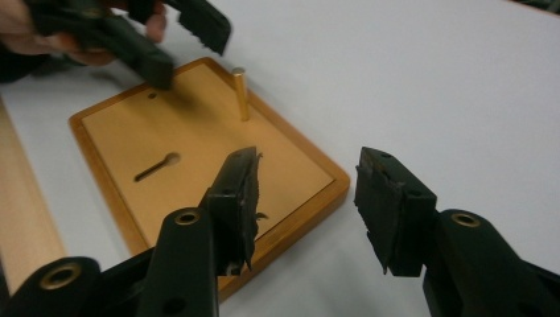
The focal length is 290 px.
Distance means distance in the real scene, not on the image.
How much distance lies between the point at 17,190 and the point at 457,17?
44.4 centimetres

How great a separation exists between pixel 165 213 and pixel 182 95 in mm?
99

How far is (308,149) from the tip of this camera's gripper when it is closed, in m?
0.072

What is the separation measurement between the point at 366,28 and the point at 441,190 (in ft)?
0.679

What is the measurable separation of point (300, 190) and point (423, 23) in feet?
0.896

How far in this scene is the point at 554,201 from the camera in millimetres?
181

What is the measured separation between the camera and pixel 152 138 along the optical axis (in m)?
0.193

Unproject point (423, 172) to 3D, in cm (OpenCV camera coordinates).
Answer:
(9.9, 1.0, 19.6)

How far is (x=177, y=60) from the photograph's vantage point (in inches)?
11.15

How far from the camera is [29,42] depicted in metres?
0.227

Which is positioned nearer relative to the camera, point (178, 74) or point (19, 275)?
point (19, 275)

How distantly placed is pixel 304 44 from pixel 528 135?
20.8 cm

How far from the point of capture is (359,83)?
256 millimetres

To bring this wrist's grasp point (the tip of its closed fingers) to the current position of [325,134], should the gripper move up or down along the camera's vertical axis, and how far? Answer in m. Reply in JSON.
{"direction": "up", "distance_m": 0.025}

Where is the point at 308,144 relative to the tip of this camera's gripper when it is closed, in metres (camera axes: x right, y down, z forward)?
(0.010, -0.015, 0.073)

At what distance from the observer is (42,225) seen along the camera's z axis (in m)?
0.183

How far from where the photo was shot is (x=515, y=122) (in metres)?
0.223

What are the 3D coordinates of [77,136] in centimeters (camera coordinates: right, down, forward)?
(-13.9, -1.5, 19.6)

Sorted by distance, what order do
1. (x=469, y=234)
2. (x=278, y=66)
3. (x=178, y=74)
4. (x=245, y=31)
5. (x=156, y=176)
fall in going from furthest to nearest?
(x=245, y=31)
(x=278, y=66)
(x=178, y=74)
(x=156, y=176)
(x=469, y=234)

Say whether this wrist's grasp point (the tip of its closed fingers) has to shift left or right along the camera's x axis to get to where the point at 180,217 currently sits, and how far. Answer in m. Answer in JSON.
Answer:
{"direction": "left", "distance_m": 0.033}

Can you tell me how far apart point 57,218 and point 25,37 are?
0.488 feet

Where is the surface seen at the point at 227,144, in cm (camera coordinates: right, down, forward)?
(-3.4, -0.9, 18.7)

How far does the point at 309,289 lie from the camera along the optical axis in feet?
0.500

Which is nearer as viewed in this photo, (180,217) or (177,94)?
(180,217)

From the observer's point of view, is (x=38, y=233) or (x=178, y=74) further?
(x=178, y=74)

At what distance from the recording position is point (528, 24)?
12.27 inches

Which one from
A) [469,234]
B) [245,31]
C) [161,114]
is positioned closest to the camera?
[469,234]
